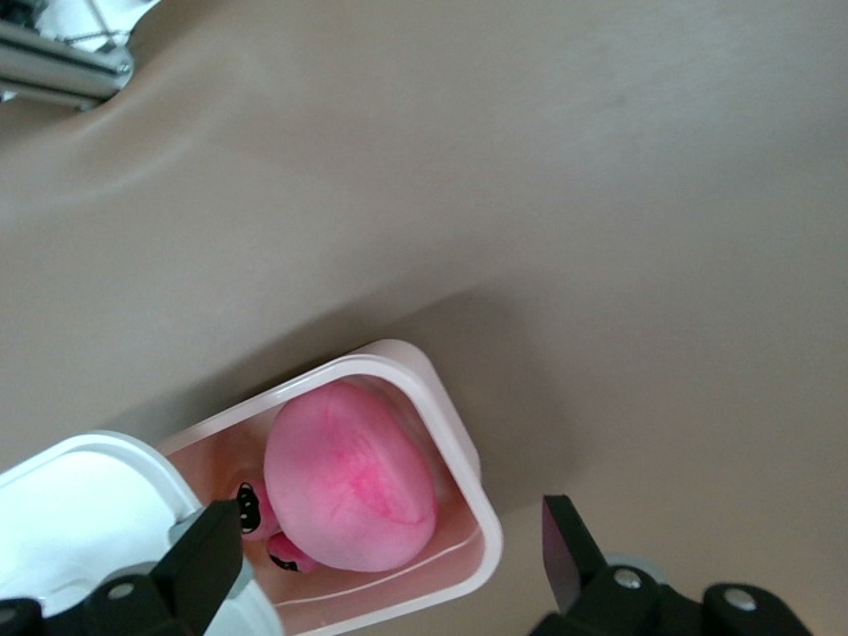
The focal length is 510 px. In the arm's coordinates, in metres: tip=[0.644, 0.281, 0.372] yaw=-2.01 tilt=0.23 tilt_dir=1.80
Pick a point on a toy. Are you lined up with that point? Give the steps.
Toy: at (366, 520)
Going straight down, the gripper lands at: (478, 286)
Offset right in the image: about -0.089 m
Offset up in the image: about -0.190 m
Image right, in the arm's axes = (cos(yaw), sin(yaw)) = (cos(-2.01), sin(-2.01)) = (-0.425, -0.905)
Image up, in the arm's axes = (-sin(yaw), cos(yaw)) = (0.905, -0.425)
Move = offset right * image right + offset up * image up = -0.089 * (-0.425, -0.905) + (-0.190) * (0.905, -0.425) = (-0.134, 0.161) m
Goal = tip + move = (0.644, 0.281) + (-0.134, 0.161) = (0.510, 0.442) m
Length of the move = sqrt((-0.134)^2 + 0.161^2) = 0.209 m
Lined up (within 0.02 m)? 0.209 >= 0.02, so no
